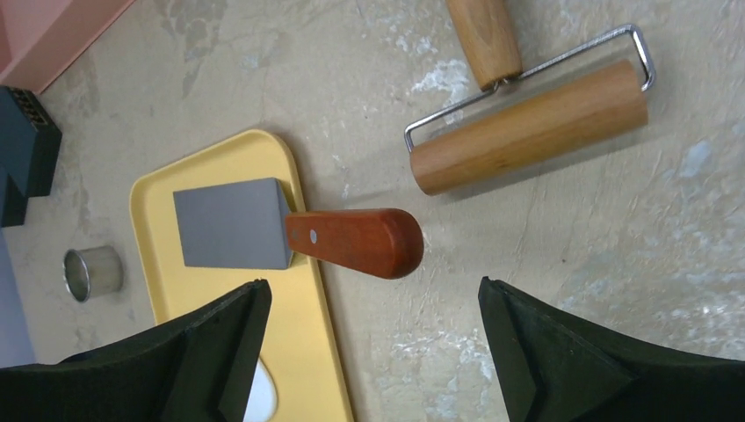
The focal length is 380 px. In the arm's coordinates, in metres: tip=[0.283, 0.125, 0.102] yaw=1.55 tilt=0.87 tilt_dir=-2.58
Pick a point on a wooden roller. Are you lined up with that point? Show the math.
Wooden roller: pixel (593, 109)
Going straight down, the gripper lands at: (460, 245)
Gap right in the image ≈ 0.067 m
Gap up in the image ≈ 0.069 m
Image right, in the arm's axes = (cos(yaw), sin(yaw)) = (cos(1.55), sin(1.55)) = (0.021, 1.000)
Image up, in the arm's axes = (-sin(yaw), cos(yaw)) = (-1.000, 0.021)
Move = gap right × image right + gap up × image up = 0.067 × (0.021, 1.000) + 0.069 × (-1.000, 0.021) = (-0.068, 0.068) m
Goal = tip + move = (0.283, 0.125) + (-0.068, 0.068) = (0.215, 0.193) m
Length of the move = √((-0.068)² + 0.068²) = 0.096 m
Lined up (within 0.02 m)? 0.096 ≥ 0.02, so no
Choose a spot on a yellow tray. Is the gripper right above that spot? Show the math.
Yellow tray: pixel (249, 157)
Going straight down, the gripper lands at: (460, 245)
Gap right in the image ≈ -0.169 m
Gap up in the image ≈ 0.052 m
Image right, in the arm's axes = (cos(yaw), sin(yaw)) = (cos(1.55), sin(1.55)) = (0.021, 1.000)
Image up, in the arm's axes = (-sin(yaw), cos(yaw)) = (-1.000, 0.021)
Move = gap right × image right + gap up × image up = -0.169 × (0.021, 1.000) + 0.052 × (-1.000, 0.021) = (-0.056, -0.168) m
Goal = tip + move = (0.283, 0.125) + (-0.056, -0.168) = (0.227, -0.043) m
Length of the move = √((-0.056)² + (-0.168)²) = 0.177 m
Lined up (within 0.02 m)? 0.177 ≥ 0.02, so no
